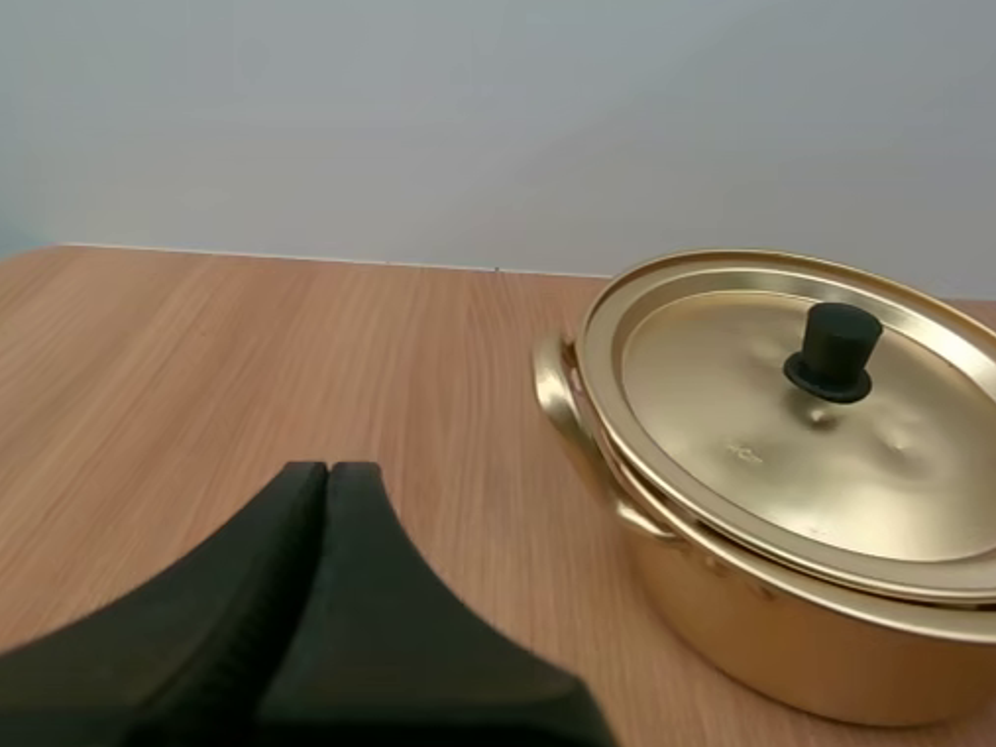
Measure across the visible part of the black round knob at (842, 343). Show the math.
Physical size ~ 3.1 cm
Opposite edges: (819, 395), (858, 309)
Size in pixels = sqrt((858 - 819)**2 + (395 - 309)**2) = 94 px
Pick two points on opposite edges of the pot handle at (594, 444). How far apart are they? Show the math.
Physical size ~ 7.2 cm
Opposite edges: (537, 342), (646, 536)
Size in pixels = sqrt((646 - 537)**2 + (536 - 342)**2) = 223 px
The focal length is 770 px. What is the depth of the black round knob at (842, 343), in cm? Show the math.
Depth = focal length * physical size / size in pixels = 770 * 3.1 / 94 = 25.4 cm
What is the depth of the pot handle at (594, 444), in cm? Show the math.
Depth = focal length * physical size / size in pixels = 770 * 7.2 / 223 = 24.9 cm
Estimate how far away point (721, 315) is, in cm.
29.0
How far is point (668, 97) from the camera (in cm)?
42.8
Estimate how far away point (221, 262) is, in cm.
50.1
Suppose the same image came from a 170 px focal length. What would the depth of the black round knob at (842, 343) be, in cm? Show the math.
Depth = focal length * physical size / size in pixels = 170 * 3.1 / 94 = 5.6 cm
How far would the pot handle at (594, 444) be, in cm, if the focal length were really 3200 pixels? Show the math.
Depth = focal length * physical size / size in pixels = 3200 * 7.2 / 223 = 103.3 cm
